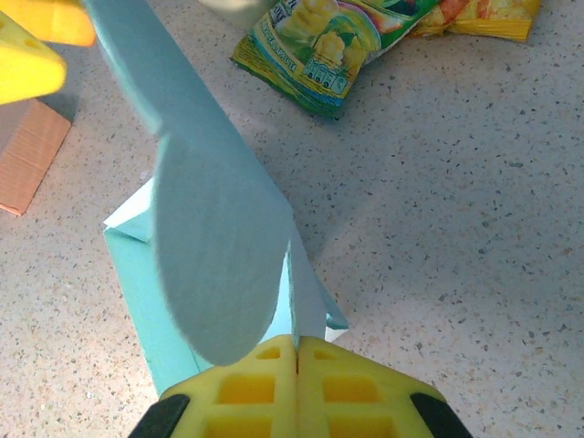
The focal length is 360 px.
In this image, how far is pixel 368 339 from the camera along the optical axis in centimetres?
21.5

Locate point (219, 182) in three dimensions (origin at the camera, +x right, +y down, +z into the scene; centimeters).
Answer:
(-1.4, -0.7, 6.6)

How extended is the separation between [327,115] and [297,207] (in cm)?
6.9

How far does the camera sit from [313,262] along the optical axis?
0.241 m

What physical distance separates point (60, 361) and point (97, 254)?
86mm

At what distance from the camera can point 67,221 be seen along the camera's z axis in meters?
0.318

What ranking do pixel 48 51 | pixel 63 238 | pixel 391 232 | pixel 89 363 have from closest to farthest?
1. pixel 48 51
2. pixel 391 232
3. pixel 89 363
4. pixel 63 238

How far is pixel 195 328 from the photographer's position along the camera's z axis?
0.063 meters

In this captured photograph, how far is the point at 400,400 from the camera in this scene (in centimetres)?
6.0

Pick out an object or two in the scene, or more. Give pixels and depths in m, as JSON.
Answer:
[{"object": "paper box", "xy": [213, 265], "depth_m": 0.066}]

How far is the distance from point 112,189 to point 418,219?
0.256 m

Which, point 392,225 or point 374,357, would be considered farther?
point 392,225

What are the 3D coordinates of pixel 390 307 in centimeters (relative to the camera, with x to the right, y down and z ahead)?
(5.9, 5.2, 21.8)

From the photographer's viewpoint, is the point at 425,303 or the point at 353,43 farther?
the point at 353,43

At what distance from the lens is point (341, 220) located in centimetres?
24.5

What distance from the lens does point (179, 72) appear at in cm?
6.9

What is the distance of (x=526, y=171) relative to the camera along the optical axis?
0.724ft

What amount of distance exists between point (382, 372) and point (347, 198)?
0.609 feet
